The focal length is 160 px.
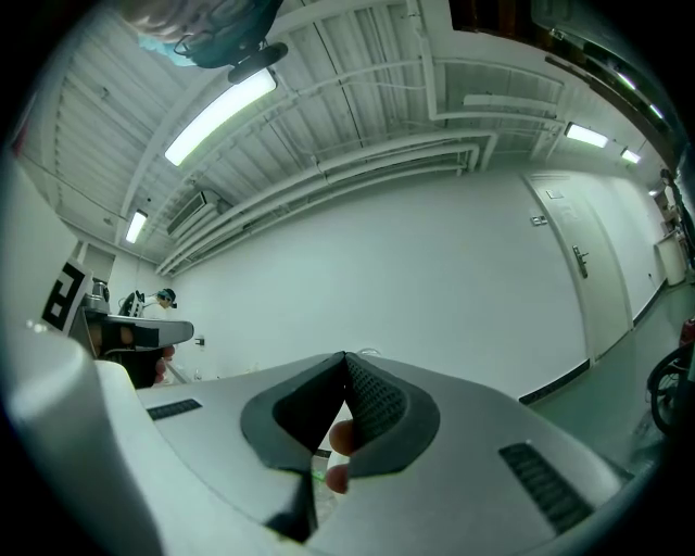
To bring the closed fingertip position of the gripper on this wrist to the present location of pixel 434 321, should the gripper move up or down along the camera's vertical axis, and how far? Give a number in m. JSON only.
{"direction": "down", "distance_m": 0.296}

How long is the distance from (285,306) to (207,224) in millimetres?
1627

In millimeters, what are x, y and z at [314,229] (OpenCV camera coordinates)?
(-373, -508, 1763)

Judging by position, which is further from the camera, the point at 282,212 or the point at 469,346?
the point at 282,212

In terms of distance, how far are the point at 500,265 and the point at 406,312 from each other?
881 mm

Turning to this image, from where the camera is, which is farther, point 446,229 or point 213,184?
point 213,184

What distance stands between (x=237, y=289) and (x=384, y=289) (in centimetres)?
185.5

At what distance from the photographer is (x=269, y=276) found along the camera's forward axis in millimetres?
1776

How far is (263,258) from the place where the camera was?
1904 millimetres

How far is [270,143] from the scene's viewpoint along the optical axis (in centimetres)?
128.8

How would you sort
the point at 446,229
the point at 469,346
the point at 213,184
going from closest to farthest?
the point at 469,346
the point at 446,229
the point at 213,184

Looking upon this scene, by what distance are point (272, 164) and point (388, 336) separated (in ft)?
6.764

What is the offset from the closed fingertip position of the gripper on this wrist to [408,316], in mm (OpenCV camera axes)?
(473, 263, 1088)

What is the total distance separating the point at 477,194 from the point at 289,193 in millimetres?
1918

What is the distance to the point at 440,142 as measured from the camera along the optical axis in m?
1.142

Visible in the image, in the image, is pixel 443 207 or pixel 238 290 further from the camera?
pixel 238 290

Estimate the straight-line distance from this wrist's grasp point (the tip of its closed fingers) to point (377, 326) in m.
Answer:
1.219

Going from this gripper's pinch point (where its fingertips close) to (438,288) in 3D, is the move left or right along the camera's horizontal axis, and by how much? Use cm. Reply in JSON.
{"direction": "right", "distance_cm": 71.0}

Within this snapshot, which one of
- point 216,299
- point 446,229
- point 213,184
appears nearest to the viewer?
point 446,229

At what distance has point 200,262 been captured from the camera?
2.538m

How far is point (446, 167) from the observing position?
4.362 ft

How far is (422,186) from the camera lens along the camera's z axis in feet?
4.908

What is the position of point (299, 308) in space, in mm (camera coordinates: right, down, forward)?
(-470, 324, 1526)

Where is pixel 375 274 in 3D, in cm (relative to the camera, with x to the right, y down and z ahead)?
(23.2, -1.0, 138.7)

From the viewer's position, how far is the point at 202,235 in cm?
187.0

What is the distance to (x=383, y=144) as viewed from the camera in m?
1.163

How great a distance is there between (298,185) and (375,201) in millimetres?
838
